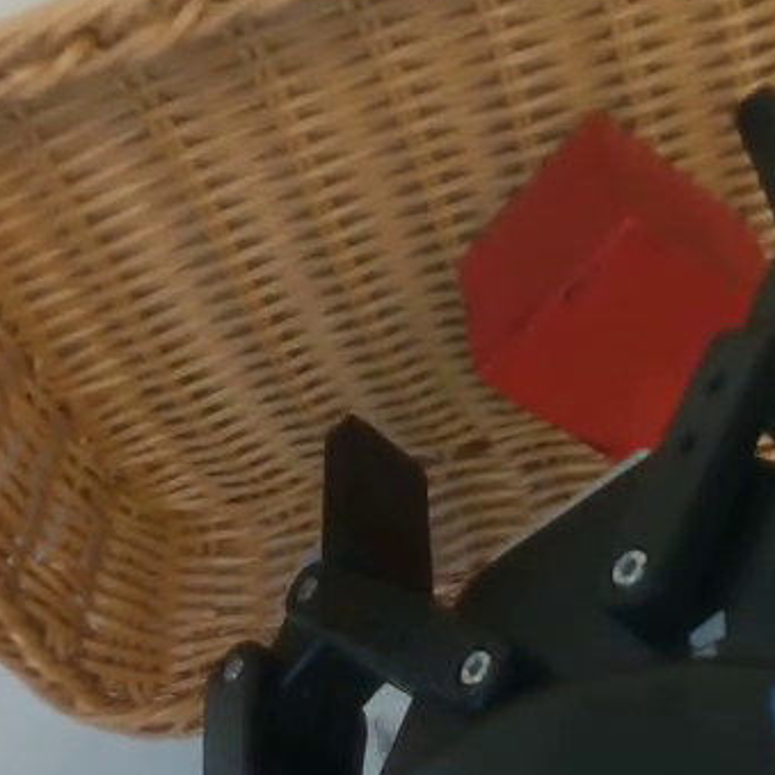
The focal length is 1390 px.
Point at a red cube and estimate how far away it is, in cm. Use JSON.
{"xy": [602, 282], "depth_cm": 27.8}
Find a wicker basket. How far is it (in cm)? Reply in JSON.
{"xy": [62, 270], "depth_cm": 33.9}
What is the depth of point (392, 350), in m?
0.359
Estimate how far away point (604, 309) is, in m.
0.281
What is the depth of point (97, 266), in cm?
33.8
